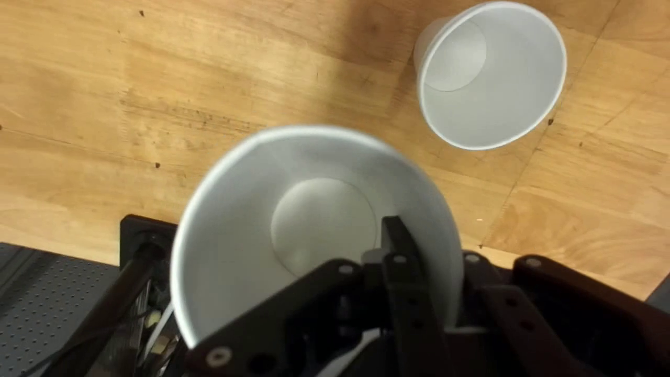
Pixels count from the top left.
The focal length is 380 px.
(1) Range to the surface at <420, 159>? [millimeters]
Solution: 393 mm
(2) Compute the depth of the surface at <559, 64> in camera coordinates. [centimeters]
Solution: 23.6 cm
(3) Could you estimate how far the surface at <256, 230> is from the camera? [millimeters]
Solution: 195 mm
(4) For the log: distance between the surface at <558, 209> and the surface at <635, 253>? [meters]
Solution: 0.118 m
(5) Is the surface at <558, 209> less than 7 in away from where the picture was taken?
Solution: nope
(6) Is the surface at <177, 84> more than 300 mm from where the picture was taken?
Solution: yep
